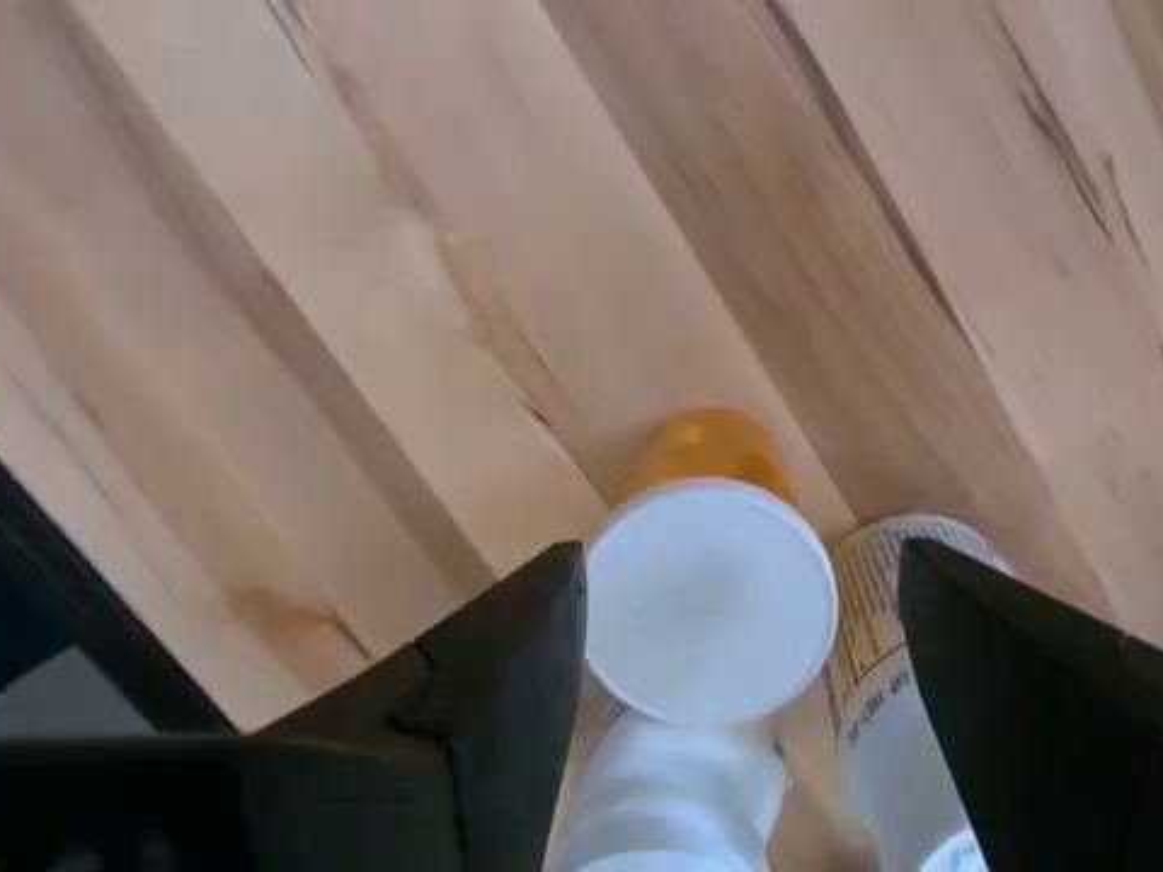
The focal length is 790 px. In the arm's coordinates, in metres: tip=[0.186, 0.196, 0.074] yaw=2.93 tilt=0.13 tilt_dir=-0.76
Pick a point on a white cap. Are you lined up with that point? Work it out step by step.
White cap: pixel (711, 594)
Where the gripper would land: (758, 528)
Gap right in the image ≈ -0.008 m
Gap up in the image ≈ -0.011 m
Image right, in the arm's axes = (cos(yaw), sin(yaw)) = (cos(2.93), sin(2.93)) = (-0.978, 0.210)
Image up, in the arm's axes = (-sin(yaw), cos(yaw)) = (-0.210, -0.978)
Move = gap right × image right + gap up × image up = -0.008 × (-0.978, 0.210) + (-0.011) × (-0.210, -0.978) = (0.010, 0.009) m
New position = tip + move = (0.186, 0.196) + (0.010, 0.009) = (0.196, 0.205) m
Length of the move = √(0.010² + 0.009²) = 0.013 m
Lined up (within 0.02 m)? 0.013 < 0.02, so yes
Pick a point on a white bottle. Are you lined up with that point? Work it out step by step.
White bottle: pixel (890, 742)
Where the gripper would land: (758, 528)
Gap right in the image ≈ 0.025 m
Gap up in the image ≈ -0.043 m
Image right, in the arm's axes = (cos(yaw), sin(yaw)) = (cos(2.93), sin(2.93)) = (-0.978, 0.210)
Image up, in the arm's axes = (-sin(yaw), cos(yaw)) = (-0.210, -0.978)
Move = gap right × image right + gap up × image up = 0.025 × (-0.978, 0.210) + (-0.043) × (-0.210, -0.978) = (-0.015, 0.047) m
New position = tip + move = (0.186, 0.196) + (-0.015, 0.047) = (0.171, 0.243) m
Length of the move = √((-0.015)² + 0.047²) = 0.049 m
Lined up (within 0.02 m)? 0.049 ≥ 0.02, so no
